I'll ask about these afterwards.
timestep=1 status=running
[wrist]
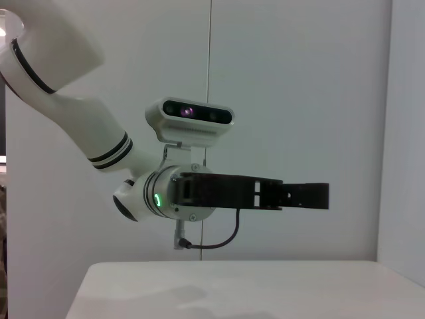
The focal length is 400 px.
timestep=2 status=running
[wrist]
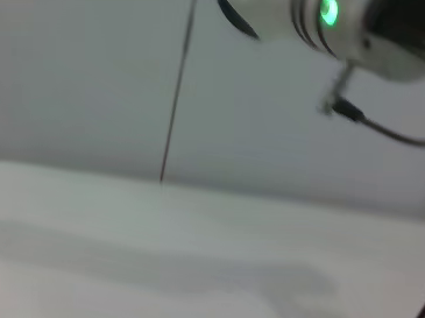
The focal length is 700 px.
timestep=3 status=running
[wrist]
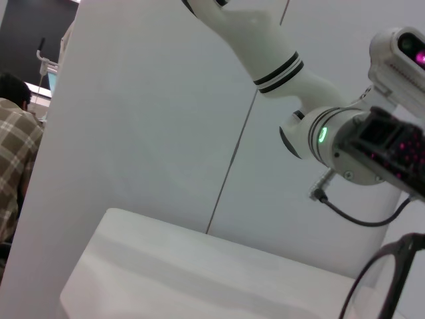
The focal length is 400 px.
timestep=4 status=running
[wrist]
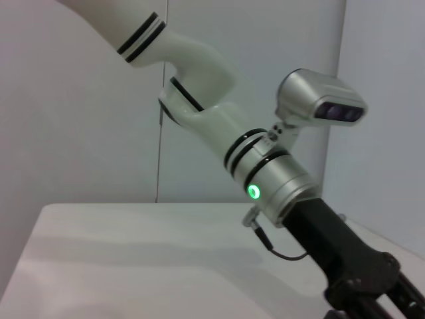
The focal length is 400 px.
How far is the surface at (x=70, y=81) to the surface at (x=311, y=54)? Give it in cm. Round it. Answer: 46 cm
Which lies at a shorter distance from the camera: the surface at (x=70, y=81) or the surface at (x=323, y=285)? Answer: the surface at (x=323, y=285)
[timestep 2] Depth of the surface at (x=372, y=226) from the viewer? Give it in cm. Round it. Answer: 82 cm
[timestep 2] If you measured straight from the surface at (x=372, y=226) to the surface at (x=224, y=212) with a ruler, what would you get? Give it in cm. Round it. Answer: 18 cm
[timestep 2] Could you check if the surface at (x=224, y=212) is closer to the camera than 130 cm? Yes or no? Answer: yes
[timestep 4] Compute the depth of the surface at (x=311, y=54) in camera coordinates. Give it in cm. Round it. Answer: 81 cm
